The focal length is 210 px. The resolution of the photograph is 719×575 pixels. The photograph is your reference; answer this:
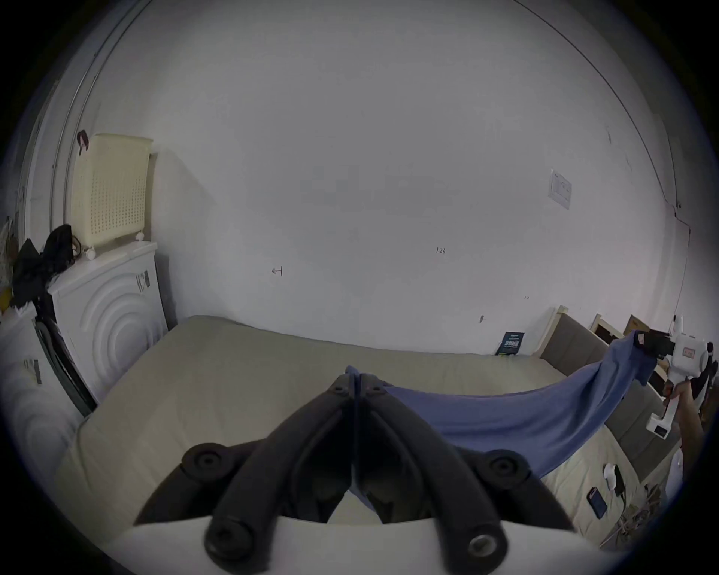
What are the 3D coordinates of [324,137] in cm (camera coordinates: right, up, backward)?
(-12.6, 53.3, -62.4)

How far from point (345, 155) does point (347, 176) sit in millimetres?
78

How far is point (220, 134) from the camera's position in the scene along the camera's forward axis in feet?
1.859

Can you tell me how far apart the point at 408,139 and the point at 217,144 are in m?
0.742

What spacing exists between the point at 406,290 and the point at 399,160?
1.676 ft

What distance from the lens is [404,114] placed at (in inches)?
23.65

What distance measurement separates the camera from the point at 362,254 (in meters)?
0.797

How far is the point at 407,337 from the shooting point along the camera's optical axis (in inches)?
37.38

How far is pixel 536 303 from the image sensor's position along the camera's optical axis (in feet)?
3.123

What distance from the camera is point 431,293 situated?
0.876 metres

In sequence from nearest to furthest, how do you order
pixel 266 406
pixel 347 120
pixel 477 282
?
pixel 266 406 → pixel 347 120 → pixel 477 282

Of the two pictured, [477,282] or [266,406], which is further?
[477,282]

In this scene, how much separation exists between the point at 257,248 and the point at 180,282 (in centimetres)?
47.9

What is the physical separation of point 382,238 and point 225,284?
688 millimetres

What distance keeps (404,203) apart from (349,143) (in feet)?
0.978

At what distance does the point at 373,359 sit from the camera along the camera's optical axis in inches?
33.29

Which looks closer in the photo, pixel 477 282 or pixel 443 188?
pixel 443 188

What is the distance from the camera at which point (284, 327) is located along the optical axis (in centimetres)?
89.1

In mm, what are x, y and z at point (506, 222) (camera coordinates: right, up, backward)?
(654, 295, -776)

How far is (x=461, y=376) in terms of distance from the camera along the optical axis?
2.624 ft

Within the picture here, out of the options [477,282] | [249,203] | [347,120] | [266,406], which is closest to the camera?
[266,406]

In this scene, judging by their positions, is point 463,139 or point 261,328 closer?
point 463,139

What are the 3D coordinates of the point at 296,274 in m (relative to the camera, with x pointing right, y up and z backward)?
(-0.251, 0.053, -0.810)
